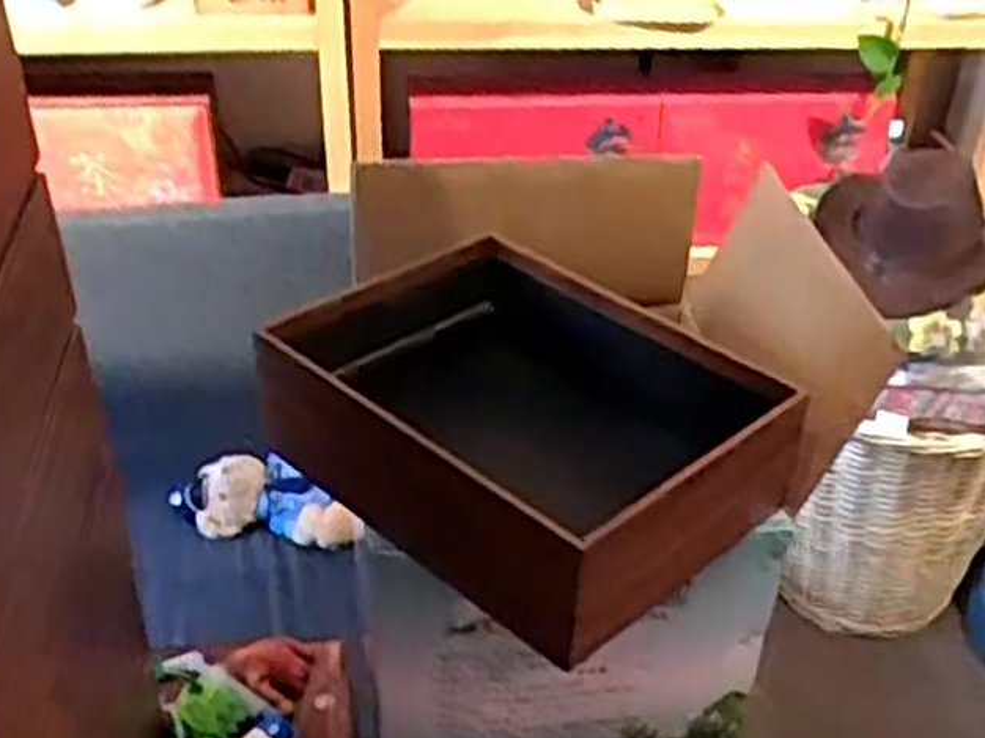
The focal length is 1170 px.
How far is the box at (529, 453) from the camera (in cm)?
86.9
